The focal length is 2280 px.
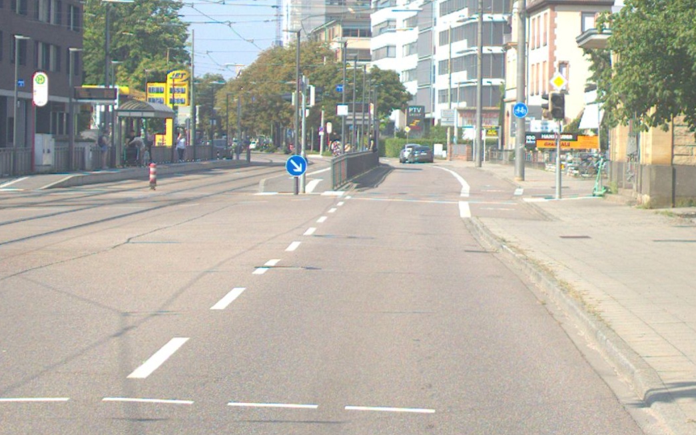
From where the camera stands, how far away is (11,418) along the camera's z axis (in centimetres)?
1219

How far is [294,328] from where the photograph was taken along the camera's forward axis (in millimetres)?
18311

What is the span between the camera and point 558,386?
14596 millimetres

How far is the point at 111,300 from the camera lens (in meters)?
21.3

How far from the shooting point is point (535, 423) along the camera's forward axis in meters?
12.5

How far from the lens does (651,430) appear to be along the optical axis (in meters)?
12.5

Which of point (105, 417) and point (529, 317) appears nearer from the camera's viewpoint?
point (105, 417)

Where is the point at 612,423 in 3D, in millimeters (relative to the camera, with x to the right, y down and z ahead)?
(1461, 1131, 12618)

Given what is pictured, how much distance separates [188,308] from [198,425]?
329 inches

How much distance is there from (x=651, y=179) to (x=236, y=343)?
4585 centimetres

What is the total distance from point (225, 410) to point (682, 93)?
35582 mm

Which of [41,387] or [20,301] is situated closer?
[41,387]

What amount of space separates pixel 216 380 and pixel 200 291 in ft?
27.1

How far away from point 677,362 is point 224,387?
325cm

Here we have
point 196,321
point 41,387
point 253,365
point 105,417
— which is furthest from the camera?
point 196,321

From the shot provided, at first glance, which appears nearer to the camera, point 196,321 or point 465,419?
point 465,419

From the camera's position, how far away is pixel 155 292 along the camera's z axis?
2231cm

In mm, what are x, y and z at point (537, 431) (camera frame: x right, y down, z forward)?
(1018, 1145, 12294)

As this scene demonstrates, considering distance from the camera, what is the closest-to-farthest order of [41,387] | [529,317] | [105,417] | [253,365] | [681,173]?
1. [105,417]
2. [41,387]
3. [253,365]
4. [529,317]
5. [681,173]

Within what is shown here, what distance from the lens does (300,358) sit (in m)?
16.0

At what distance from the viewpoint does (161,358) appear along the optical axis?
51.1 ft

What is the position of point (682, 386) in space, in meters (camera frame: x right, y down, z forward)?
(2.06, 1.03, 14.02)

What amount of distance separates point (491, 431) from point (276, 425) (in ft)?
3.75
